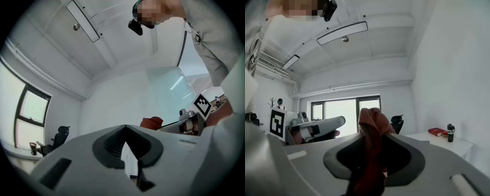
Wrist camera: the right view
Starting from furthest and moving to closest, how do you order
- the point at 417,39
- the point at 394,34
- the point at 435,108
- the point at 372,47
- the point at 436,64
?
the point at 372,47 > the point at 394,34 > the point at 417,39 > the point at 435,108 > the point at 436,64

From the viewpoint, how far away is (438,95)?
856 mm

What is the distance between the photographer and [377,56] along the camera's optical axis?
245.1 centimetres

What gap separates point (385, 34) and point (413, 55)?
102.4 cm

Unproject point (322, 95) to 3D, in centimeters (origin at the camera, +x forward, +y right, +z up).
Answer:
(308.6, -206.9, 10.3)

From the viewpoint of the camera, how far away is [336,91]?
265.6cm

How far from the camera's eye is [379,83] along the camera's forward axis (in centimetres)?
211.3

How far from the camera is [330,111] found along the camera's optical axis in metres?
3.153

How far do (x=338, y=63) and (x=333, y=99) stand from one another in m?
1.521

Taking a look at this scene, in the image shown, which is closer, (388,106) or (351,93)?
(388,106)

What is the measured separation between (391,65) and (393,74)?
0.344 metres

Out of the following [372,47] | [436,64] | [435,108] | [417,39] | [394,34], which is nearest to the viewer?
[436,64]

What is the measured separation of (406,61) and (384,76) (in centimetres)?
102.8

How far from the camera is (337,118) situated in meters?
0.217

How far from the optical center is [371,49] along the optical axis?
88.66 inches

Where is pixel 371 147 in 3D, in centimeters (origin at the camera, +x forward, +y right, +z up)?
(9.4, 0.4, -7.3)

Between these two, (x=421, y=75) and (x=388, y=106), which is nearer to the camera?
(x=421, y=75)

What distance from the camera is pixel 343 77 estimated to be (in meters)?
2.612

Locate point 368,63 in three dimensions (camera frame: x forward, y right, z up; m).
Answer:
(2.485, 0.025, 1.276)

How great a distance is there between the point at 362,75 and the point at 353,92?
0.709 meters

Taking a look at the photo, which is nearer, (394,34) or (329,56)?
(394,34)

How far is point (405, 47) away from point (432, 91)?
1938mm

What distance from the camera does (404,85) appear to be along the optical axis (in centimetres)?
220.7
